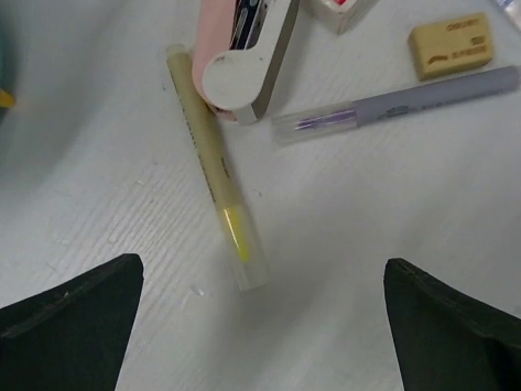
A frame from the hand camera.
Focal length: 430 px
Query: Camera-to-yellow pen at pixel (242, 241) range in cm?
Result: Approximately 19.9 cm.
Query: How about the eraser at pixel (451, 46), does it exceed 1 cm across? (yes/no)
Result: Yes.
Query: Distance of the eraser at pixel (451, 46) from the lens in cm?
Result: Approximately 19.0 cm.
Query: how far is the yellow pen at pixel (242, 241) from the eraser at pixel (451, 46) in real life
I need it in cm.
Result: Approximately 12.8 cm.
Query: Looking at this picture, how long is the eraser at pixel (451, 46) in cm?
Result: Approximately 3.4 cm.
